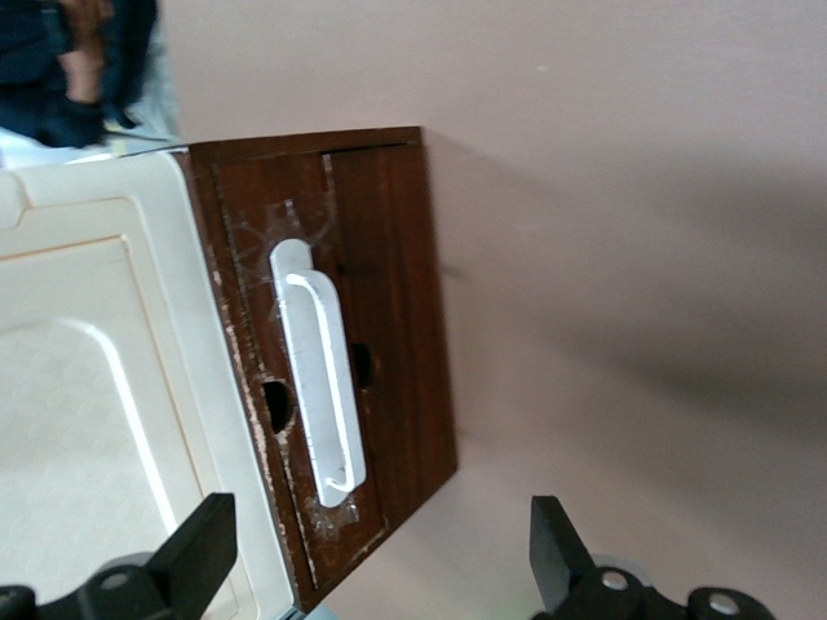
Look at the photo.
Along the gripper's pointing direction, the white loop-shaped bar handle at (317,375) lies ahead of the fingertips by 0.190 m.
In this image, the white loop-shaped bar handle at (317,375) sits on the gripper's left.
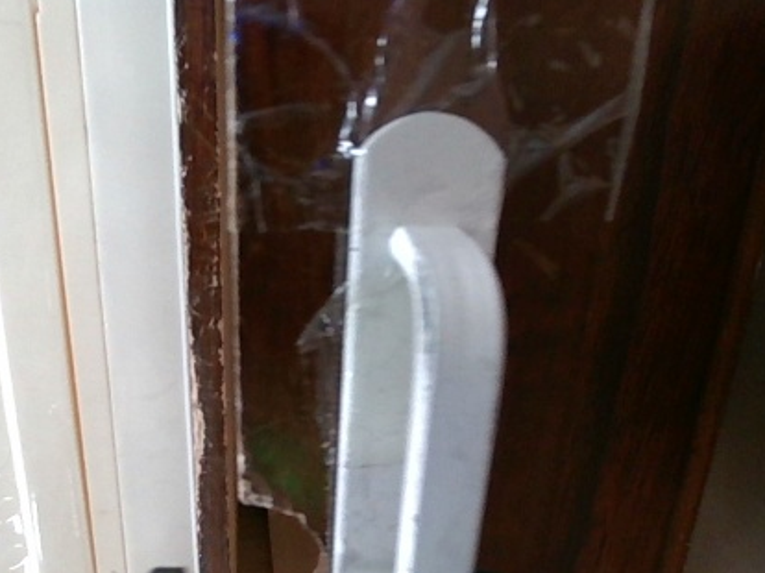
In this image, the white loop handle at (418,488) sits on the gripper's right.
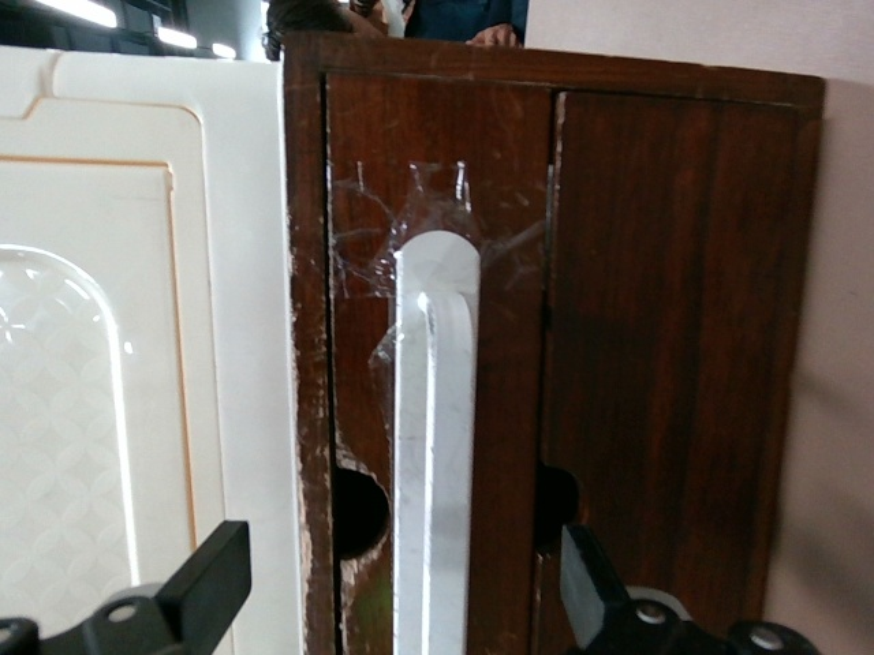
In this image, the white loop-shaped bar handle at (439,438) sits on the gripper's right.
